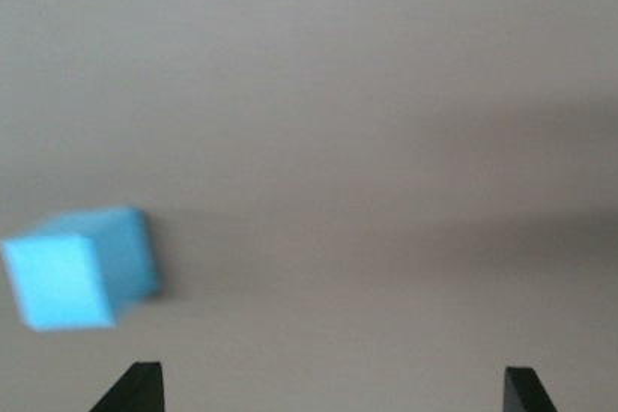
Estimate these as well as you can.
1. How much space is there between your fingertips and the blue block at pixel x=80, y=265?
10.8 in
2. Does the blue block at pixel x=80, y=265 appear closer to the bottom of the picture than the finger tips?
no
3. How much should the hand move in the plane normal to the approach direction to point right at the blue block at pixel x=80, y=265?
left: 7.0 in / down: 1.1 in
